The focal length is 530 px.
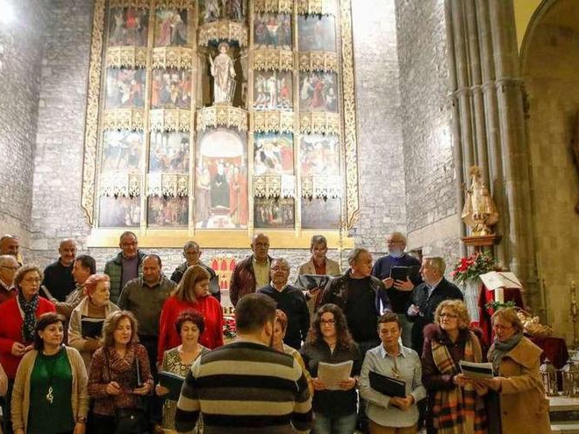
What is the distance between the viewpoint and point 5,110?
11121 mm

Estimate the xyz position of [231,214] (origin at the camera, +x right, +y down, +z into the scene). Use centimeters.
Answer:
(-141, -6, 1271)

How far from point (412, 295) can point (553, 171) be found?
636cm

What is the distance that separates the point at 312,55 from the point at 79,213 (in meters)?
7.01

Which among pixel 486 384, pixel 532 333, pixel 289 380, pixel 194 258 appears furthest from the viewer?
pixel 532 333

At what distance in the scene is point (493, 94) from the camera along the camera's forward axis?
29.7ft

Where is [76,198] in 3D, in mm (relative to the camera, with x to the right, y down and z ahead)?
(-5166, -447, 12628)

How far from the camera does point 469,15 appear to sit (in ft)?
31.5

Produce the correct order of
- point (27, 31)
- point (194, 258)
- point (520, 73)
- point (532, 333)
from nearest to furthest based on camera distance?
point (194, 258), point (532, 333), point (520, 73), point (27, 31)

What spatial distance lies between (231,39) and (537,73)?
22.8 feet

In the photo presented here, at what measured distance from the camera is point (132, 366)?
11.7 ft

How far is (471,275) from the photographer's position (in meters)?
7.83

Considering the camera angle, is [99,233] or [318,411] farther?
[99,233]

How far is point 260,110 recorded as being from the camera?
13.3 meters

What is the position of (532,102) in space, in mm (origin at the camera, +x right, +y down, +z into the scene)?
(4582, -2170, 10349)

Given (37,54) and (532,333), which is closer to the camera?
(532,333)

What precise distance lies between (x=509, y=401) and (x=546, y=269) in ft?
22.1

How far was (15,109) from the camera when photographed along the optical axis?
11.6 m

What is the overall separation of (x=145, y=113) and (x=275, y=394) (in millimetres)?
11828

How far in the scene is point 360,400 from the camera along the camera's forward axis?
4.43 m

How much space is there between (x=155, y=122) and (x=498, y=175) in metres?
8.01

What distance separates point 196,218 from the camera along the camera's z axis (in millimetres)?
12636

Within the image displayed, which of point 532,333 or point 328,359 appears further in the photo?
point 532,333
